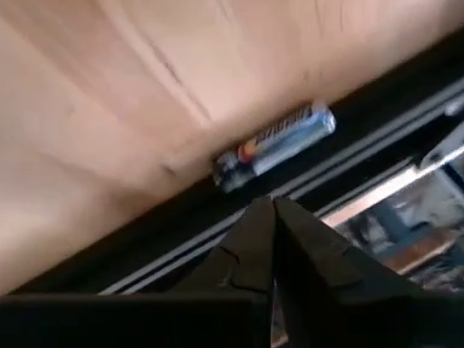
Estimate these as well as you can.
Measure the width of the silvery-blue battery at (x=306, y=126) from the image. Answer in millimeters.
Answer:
14 mm
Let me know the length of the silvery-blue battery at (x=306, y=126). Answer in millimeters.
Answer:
51 mm
